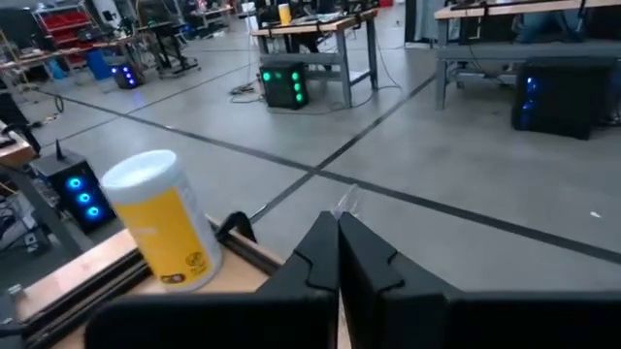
Query: Depth of the spot at pixel (519, 155) from the viewer?
Result: The depth is 2.12 metres.
Query: Depth of the spot at pixel (256, 168) from the viewer?
Result: The depth is 2.54 metres.
Query: Depth of the spot at pixel (413, 34) from the viewer?
Result: The depth is 4.41 metres.
Query: Depth of the spot at pixel (104, 172) from the viewer?
Result: The depth is 2.92 metres.
Query: Depth of the spot at pixel (379, 194) from the viewer?
Result: The depth is 2.01 metres.
Query: Depth of the spot at pixel (272, 95) from the viewer?
Result: The depth is 3.56 metres.
